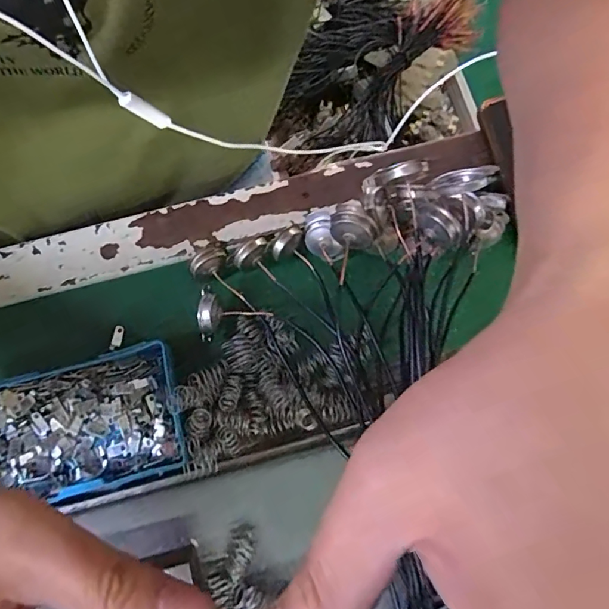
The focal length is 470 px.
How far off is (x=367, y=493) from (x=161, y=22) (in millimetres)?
224

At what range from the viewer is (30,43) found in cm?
19.6

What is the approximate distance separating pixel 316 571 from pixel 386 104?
0.715 metres

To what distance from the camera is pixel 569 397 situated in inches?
4.65

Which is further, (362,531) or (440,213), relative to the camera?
(440,213)

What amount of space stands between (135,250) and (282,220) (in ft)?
0.333

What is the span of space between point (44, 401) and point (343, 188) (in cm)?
23.4

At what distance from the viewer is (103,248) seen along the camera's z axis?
0.993ft

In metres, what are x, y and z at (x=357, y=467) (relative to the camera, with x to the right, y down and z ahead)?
(0.012, 0.040, 0.127)

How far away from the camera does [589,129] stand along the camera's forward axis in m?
0.207

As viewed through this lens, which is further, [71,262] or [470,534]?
[71,262]

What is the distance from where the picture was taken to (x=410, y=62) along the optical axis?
698 mm

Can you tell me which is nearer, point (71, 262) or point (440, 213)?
point (440, 213)

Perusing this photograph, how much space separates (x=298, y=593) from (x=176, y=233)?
23.5 cm

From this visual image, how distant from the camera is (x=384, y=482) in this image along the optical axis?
122 mm

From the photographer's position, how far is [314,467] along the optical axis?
10.51 inches

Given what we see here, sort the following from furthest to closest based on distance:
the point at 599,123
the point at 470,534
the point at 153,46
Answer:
the point at 153,46 → the point at 599,123 → the point at 470,534

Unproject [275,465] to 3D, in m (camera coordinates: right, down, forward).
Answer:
(-0.018, 0.085, 0.267)

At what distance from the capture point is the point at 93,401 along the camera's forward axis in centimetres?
28.1

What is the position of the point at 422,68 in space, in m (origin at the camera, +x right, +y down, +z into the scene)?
(0.183, -0.381, 0.750)

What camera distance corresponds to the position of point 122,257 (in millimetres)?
303

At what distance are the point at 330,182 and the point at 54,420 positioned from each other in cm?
23.2

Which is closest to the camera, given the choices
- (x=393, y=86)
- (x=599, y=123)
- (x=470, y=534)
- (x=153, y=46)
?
(x=470, y=534)
